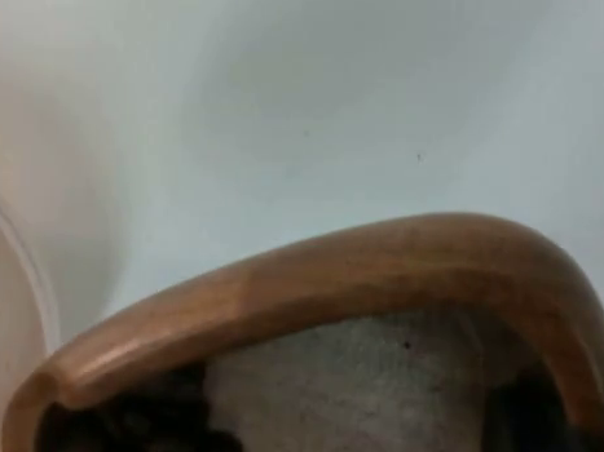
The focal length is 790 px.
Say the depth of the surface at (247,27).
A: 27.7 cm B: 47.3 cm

A

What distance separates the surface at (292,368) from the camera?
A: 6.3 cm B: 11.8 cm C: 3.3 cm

B

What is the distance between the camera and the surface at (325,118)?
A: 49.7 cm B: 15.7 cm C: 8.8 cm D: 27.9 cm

D

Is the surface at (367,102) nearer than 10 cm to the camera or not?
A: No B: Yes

A

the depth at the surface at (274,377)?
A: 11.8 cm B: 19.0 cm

A

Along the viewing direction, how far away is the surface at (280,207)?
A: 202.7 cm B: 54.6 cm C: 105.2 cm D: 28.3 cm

D

